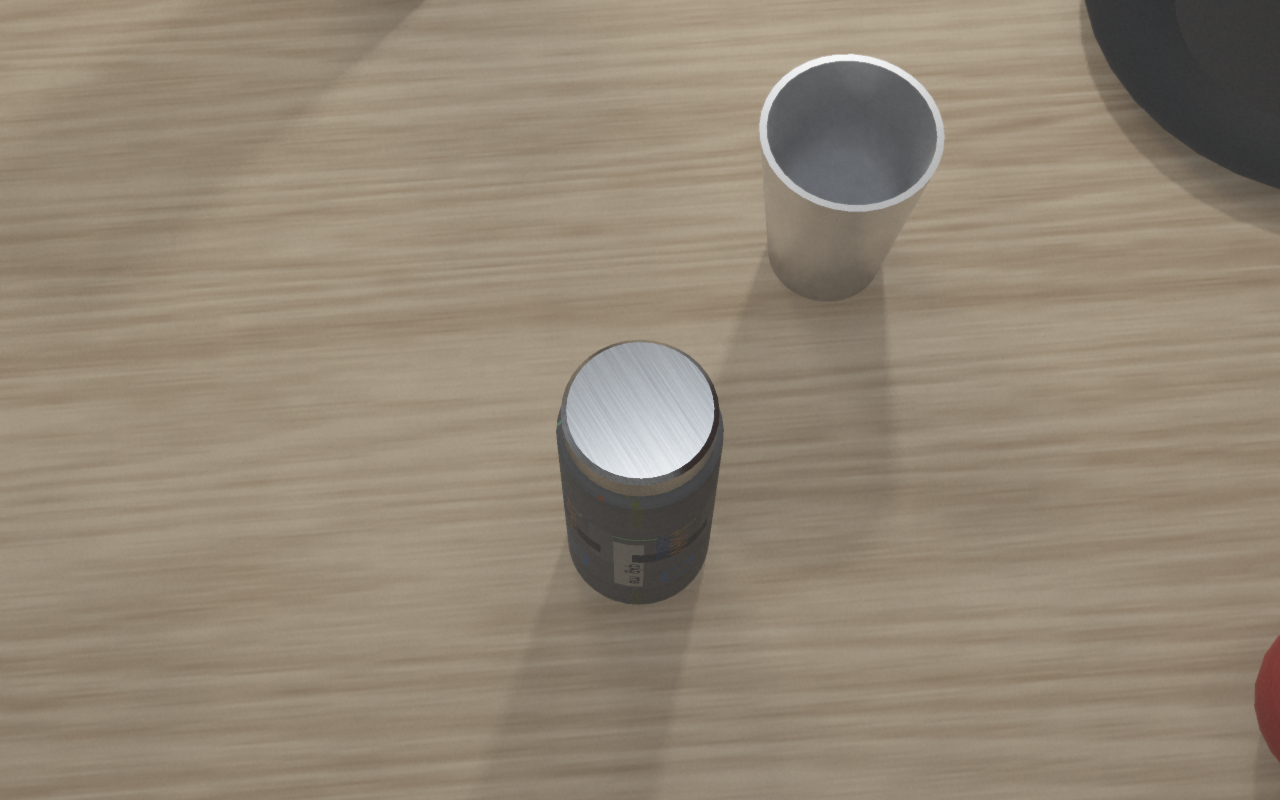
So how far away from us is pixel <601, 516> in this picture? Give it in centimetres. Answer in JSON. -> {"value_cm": 59.5}
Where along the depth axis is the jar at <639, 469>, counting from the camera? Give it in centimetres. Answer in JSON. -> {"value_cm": 56.3}
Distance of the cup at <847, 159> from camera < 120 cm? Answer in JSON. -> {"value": true}
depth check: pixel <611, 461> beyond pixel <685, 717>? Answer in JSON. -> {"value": false}
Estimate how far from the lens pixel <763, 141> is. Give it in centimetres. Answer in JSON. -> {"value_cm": 66.8}
